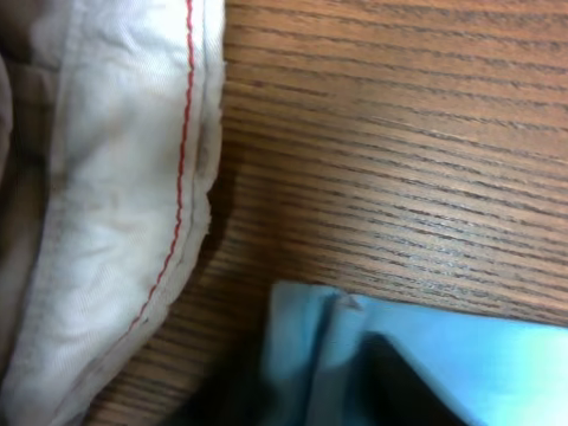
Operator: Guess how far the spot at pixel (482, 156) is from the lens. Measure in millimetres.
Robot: About 98 mm.
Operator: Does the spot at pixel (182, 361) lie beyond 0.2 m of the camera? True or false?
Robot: False.
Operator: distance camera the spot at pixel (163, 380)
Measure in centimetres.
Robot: About 10.4 cm.
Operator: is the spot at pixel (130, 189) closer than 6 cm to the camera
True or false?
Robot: False.
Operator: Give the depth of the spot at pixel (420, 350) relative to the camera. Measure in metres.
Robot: About 0.095 m.
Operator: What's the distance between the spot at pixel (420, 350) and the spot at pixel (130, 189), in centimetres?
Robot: About 7.9 cm.
